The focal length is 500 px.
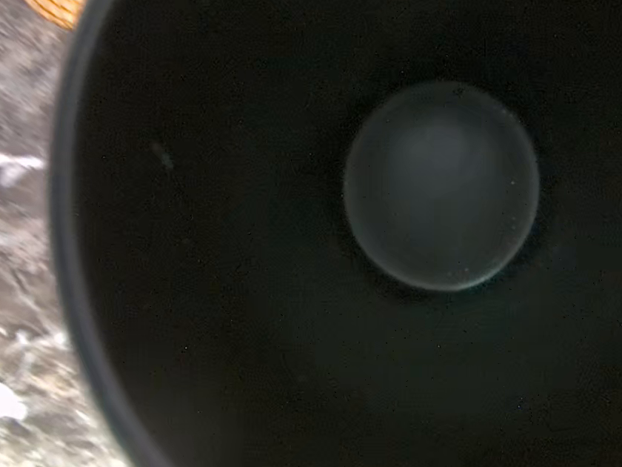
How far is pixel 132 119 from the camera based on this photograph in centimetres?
6.8

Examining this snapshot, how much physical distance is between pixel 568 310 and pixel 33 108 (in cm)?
27.1

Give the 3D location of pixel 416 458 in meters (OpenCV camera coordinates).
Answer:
(0.018, 0.034, 0.084)

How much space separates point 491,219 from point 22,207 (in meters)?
0.237

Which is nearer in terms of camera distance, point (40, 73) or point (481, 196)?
point (481, 196)

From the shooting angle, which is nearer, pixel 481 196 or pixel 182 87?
pixel 182 87

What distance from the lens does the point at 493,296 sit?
0.406 feet

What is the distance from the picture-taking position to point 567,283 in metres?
0.101

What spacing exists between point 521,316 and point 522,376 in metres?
0.021

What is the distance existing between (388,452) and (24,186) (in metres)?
0.254

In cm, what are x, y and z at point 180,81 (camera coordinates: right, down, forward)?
(-1.8, -2.1, 7.5)

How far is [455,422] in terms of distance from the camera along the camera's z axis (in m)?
0.087

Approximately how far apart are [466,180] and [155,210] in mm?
89

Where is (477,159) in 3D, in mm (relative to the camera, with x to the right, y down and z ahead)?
(47, -20, 133)

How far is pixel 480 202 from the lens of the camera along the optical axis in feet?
0.439

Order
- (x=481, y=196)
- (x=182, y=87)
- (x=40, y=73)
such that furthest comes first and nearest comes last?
1. (x=40, y=73)
2. (x=481, y=196)
3. (x=182, y=87)

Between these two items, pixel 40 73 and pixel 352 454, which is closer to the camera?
pixel 352 454

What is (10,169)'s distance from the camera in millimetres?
280

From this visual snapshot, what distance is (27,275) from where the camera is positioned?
0.278m

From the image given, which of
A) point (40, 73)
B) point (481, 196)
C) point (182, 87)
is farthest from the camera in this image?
point (40, 73)

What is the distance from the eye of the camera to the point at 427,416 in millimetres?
89

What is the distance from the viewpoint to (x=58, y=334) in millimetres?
276
